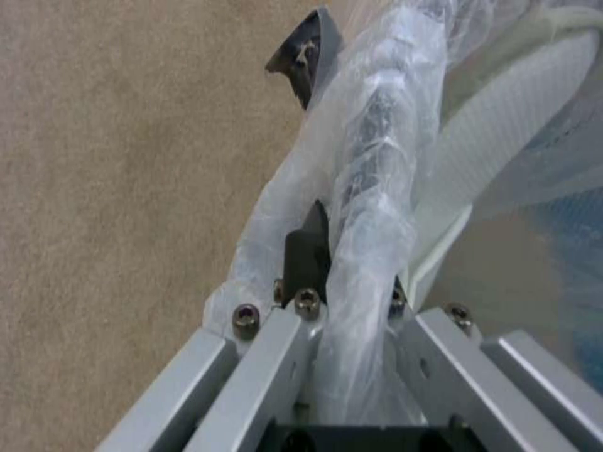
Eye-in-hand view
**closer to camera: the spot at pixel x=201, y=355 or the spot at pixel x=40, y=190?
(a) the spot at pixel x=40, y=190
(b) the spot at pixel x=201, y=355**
b

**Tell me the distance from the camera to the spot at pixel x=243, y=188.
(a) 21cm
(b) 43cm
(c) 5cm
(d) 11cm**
b

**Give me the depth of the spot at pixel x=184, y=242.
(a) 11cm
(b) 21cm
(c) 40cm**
c

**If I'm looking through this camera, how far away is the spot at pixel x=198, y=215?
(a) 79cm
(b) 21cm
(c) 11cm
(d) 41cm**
d

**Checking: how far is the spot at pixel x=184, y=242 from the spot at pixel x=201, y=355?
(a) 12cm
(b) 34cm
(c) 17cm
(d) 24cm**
b

